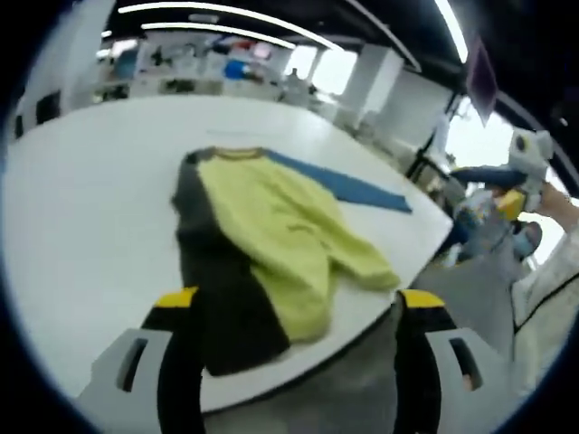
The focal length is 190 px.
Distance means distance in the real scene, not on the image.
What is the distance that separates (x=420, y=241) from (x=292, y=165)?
37.4 centimetres

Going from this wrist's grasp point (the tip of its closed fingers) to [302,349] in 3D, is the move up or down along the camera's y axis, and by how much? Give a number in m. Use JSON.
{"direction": "down", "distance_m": 0.096}

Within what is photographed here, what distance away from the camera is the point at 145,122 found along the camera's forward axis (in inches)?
16.70

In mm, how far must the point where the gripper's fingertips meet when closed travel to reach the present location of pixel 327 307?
88

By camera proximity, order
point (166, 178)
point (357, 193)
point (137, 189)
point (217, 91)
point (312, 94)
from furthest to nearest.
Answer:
point (312, 94) > point (217, 91) > point (357, 193) > point (166, 178) > point (137, 189)

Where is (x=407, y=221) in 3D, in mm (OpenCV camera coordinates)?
(296, 24, 456)

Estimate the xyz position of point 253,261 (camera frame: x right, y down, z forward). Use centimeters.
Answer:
(-5.1, 5.8, 21.9)

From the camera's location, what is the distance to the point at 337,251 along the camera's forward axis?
0.259 metres

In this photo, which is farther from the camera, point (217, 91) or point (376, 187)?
point (217, 91)

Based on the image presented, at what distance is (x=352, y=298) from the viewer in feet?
0.773

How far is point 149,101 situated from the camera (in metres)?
0.586

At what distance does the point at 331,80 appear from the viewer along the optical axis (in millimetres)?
4144

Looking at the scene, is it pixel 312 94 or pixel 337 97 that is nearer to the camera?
pixel 312 94

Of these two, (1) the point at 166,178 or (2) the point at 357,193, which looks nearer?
(1) the point at 166,178

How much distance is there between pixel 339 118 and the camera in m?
3.427

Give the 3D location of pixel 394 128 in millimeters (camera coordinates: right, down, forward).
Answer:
(2403, -2049, 3985)

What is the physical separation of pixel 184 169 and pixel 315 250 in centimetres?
24.4

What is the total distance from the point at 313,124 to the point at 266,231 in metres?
0.811

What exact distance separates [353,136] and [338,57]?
261.1 centimetres

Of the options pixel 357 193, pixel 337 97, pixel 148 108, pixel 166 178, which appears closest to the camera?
pixel 166 178

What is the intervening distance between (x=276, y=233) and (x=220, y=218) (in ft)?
0.252

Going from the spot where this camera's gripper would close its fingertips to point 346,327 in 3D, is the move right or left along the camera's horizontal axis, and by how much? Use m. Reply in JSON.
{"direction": "right", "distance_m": 0.064}

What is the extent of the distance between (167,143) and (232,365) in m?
0.476

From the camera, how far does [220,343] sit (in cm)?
14.4

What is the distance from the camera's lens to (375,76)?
3.163 metres

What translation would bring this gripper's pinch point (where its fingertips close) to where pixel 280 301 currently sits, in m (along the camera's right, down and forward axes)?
(-0.016, 0.046, 0.068)

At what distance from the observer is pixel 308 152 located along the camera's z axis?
22.80 inches
